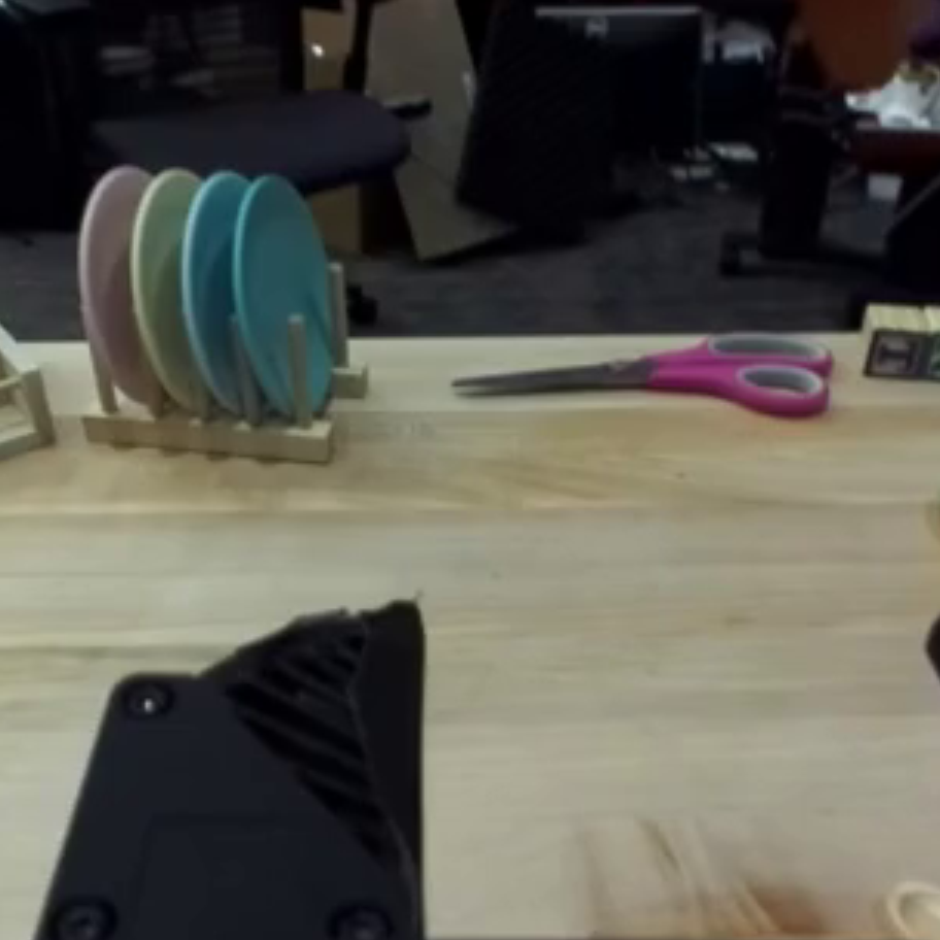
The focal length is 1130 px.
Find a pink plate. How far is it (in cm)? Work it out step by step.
Position in the image: (122, 366)
Opposite edges: (111, 171), (124, 394)
Size in the image = sqrt((124 - 111)^2 + (394 - 171)^2) = 223 px
Physical size: about 10.2 cm
Depth = focal length * physical size / size in the image = 1130 * 10.2 / 223 = 51.7 cm
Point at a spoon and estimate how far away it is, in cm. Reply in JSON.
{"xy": [926, 916], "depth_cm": 34.3}
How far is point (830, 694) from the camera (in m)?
0.420
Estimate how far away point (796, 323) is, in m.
2.643
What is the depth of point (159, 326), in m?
0.506
